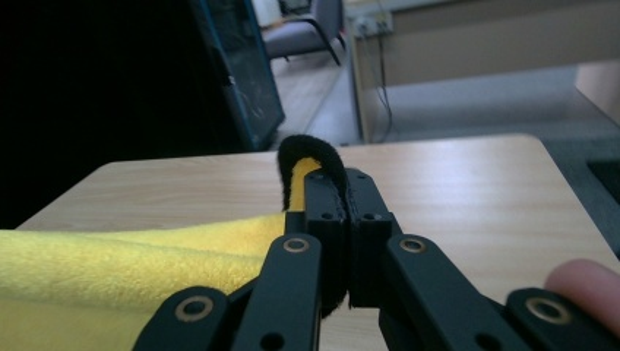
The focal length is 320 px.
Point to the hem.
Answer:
[304, 157]

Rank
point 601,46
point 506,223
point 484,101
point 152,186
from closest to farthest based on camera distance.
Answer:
point 506,223, point 152,186, point 601,46, point 484,101

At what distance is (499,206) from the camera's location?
0.32 metres

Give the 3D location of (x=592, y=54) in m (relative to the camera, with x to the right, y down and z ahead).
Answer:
(1.130, -0.480, 1.261)

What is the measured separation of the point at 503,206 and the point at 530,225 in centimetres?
3.1

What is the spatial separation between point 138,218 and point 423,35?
52.72 inches

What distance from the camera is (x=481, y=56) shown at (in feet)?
4.44

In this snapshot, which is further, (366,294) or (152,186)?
(152,186)

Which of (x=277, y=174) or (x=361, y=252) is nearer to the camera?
(x=361, y=252)

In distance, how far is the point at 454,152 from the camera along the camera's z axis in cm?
40.4

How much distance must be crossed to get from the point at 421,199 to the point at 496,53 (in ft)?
4.28

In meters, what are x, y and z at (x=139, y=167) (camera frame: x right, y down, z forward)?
(-0.323, -0.015, 0.602)

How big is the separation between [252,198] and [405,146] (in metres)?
0.22

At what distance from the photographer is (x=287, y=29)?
1929 millimetres

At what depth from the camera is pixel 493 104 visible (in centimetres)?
166.8

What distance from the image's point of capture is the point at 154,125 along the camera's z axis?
49.75 inches

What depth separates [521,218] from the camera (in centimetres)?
29.8

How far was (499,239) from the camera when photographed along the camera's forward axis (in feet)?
0.94
